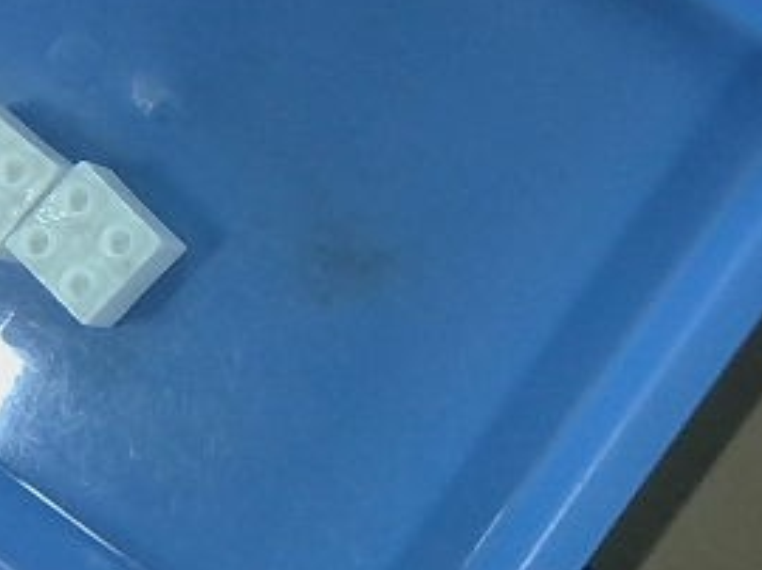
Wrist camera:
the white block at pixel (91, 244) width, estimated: 35 mm.
